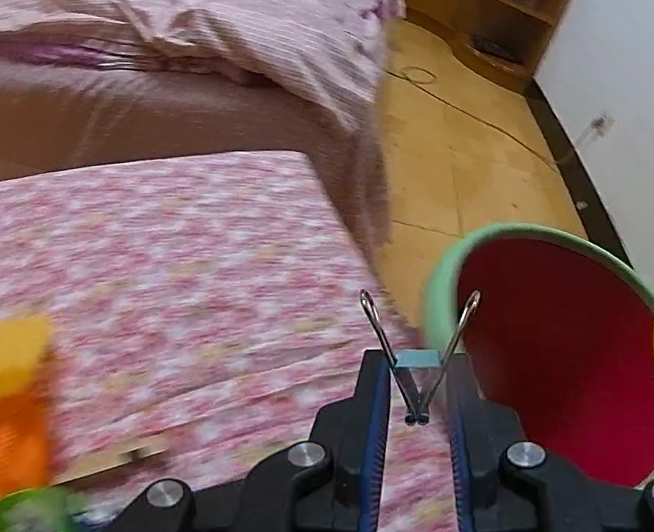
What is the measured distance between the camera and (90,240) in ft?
1.018

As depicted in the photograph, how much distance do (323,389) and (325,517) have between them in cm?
19.7

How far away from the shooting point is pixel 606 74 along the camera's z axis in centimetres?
143.2

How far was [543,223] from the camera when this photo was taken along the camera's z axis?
142.5cm

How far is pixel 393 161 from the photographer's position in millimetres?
1488

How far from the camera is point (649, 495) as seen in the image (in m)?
0.058

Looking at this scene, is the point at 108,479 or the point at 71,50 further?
the point at 71,50

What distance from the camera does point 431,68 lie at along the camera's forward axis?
85.13 inches

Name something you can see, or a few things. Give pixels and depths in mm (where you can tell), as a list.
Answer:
- floral table (199, 274): 309 mm
- cable (464, 113)
- green lid (22, 530)
- small binder clip (418, 363): 120 mm

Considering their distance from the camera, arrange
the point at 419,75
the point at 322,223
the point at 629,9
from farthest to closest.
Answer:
the point at 419,75 > the point at 629,9 > the point at 322,223

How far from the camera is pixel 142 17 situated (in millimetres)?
683

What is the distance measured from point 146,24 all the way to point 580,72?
1719 millimetres

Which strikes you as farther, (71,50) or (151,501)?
(71,50)

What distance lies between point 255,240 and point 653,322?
0.343m

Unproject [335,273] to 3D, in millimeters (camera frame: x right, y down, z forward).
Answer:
(6, 5, 329)

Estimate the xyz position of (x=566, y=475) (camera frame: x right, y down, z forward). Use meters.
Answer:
(0.039, 0.037, 0.067)

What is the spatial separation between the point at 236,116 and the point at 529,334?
0.535 meters

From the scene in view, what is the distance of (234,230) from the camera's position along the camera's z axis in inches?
13.44
